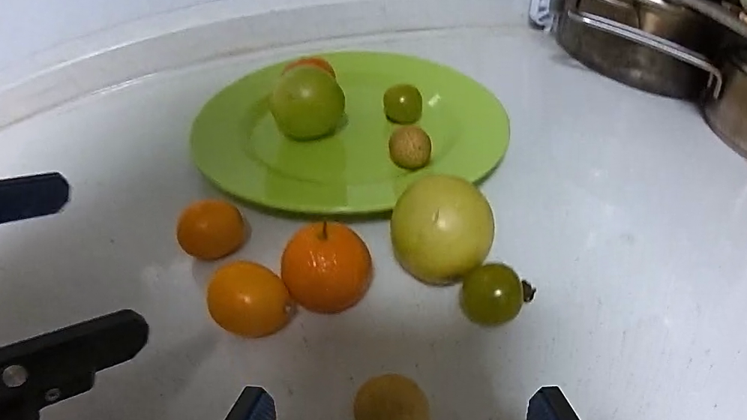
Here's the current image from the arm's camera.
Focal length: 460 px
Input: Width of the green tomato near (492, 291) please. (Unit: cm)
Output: About 2.8cm
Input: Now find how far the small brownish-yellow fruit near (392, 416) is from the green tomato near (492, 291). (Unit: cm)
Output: About 7.2cm
